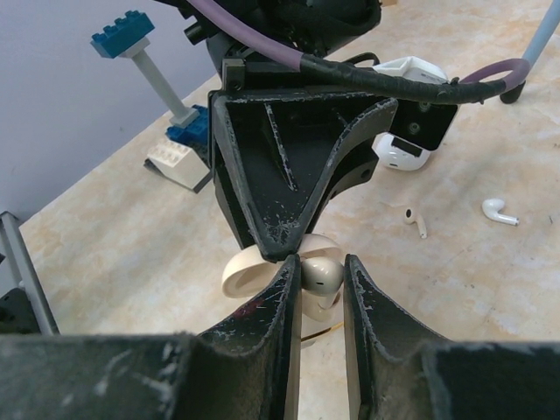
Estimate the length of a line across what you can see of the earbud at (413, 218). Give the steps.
Physical size: about 2.5 cm
Endpoints: (405, 211), (426, 231)
Apparent size = sqrt((426 - 405)^2 + (231 - 211)^2) = 29 px
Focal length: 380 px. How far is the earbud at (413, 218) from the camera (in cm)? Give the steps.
Depth = focal length * physical size / apparent size = 380 * 2.5 / 29 = 32.8 cm
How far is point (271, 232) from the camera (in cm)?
15.1
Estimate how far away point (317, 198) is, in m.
0.17
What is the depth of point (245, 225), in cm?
18.1
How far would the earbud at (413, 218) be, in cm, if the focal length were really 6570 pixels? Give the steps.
Depth = focal length * physical size / apparent size = 6570 * 2.5 / 29 = 566.4 cm
